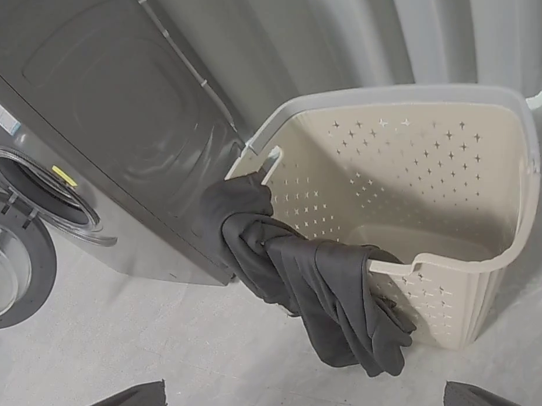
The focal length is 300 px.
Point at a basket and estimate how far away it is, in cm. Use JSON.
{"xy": [423, 172], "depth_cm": 48.7}
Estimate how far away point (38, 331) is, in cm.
120.6
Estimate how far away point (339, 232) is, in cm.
66.8
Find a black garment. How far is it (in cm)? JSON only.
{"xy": [318, 278], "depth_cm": 33.4}
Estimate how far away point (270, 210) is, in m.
0.402
